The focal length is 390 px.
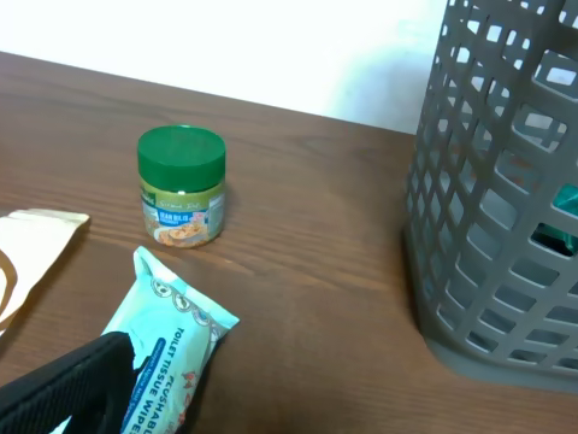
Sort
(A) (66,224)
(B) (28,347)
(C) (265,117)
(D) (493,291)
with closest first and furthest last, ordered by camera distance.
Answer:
(D) (493,291) < (B) (28,347) < (A) (66,224) < (C) (265,117)

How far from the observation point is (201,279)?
1.047 ft

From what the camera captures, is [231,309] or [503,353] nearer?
[503,353]

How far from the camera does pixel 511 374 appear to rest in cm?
26.1

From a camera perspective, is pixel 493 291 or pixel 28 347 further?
pixel 28 347

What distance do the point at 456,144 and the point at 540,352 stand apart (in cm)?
14.2

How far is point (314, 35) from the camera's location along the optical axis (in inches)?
21.21

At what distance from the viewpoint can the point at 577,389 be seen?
10.53 inches

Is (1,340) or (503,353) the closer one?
(503,353)

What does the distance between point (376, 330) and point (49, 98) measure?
19.46 inches

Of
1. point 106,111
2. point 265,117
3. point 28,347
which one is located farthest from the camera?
point 265,117

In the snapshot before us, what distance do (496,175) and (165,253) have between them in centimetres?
26.0

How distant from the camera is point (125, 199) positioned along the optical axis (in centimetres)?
38.4

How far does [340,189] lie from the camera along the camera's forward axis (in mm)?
449

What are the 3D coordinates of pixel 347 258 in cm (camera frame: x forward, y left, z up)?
(36.0, -5.5, -3.8)

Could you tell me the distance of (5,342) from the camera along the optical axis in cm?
25.6

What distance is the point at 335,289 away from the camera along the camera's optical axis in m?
0.328

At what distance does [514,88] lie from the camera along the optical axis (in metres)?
0.163

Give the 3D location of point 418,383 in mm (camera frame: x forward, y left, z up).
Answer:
(268, -92, -118)

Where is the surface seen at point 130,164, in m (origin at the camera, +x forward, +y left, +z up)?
(0.431, 0.167, 0.056)

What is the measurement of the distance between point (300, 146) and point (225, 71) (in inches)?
6.97

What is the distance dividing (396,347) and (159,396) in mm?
171

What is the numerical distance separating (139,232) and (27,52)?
44.7cm
